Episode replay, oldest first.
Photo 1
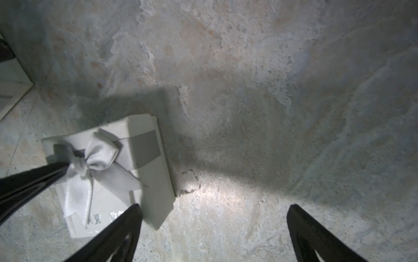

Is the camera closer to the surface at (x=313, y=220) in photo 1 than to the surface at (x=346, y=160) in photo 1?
yes
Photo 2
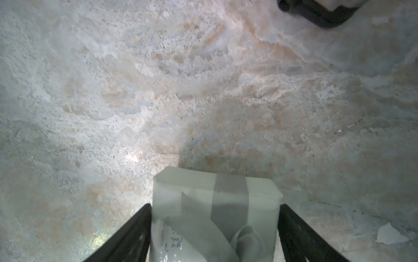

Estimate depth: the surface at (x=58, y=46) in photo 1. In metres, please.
about 0.135 m
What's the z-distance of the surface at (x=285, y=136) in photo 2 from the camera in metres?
about 0.110 m
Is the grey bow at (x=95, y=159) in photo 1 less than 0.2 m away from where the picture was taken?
yes
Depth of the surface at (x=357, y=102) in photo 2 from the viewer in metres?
about 0.105 m
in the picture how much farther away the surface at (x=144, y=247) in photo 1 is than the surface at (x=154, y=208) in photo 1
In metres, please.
about 0.042 m
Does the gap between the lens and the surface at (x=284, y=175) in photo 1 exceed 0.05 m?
yes
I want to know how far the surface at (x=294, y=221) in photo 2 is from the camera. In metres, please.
about 0.081 m
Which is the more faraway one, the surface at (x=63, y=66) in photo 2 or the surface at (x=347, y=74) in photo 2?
the surface at (x=63, y=66) in photo 2
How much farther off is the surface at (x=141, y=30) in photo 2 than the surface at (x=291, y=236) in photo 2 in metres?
about 0.034 m
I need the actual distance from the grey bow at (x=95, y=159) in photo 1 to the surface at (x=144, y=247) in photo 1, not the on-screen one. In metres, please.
about 0.105 m
